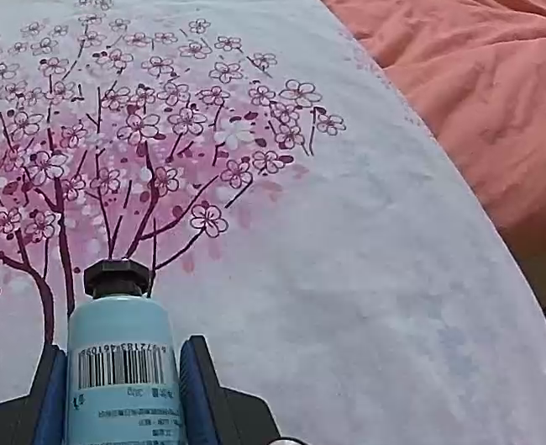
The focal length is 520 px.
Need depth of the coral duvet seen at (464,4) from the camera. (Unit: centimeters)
85.2 centimeters
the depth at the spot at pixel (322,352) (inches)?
5.3 inches
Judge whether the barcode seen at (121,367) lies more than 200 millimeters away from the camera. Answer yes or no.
No
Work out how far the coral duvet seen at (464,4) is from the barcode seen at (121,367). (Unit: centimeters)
94.7 centimeters
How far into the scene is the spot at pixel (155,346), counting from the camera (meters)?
0.111 meters
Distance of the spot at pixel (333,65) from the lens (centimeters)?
22.0 centimeters
